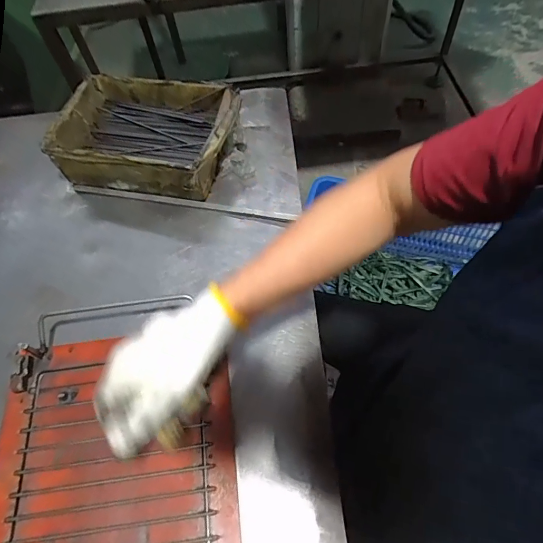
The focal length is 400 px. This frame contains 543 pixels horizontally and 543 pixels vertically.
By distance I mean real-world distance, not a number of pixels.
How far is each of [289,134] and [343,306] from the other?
292 mm

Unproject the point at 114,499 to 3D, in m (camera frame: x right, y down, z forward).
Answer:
(-0.151, 0.220, 0.384)

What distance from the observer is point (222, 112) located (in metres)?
0.559

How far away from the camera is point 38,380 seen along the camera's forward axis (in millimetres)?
444

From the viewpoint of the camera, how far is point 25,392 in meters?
0.439

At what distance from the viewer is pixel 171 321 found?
0.335m

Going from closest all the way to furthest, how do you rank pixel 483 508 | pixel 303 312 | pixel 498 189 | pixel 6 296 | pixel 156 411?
1. pixel 483 508
2. pixel 498 189
3. pixel 156 411
4. pixel 303 312
5. pixel 6 296

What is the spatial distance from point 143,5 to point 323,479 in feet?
2.629

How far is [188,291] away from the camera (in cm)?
51.5

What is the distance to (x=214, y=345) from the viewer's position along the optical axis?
0.324 m

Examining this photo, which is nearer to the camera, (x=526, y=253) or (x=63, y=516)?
(x=526, y=253)

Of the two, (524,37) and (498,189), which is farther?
(524,37)

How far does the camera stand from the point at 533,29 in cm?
171.9

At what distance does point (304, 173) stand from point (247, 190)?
958 millimetres

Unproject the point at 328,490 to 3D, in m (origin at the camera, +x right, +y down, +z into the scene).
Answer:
(0.057, 0.219, 0.399)

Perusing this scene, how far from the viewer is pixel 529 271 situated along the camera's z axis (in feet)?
0.797

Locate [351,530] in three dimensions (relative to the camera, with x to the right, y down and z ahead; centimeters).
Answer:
(7.7, 24.7, 37.9)

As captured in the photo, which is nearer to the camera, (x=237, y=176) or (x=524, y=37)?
(x=237, y=176)

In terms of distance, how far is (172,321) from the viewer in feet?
1.099

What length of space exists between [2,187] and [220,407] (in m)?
0.499

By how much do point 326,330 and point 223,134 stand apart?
326 mm

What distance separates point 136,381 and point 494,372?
25.7cm

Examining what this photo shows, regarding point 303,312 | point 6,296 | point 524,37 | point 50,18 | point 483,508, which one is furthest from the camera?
point 524,37
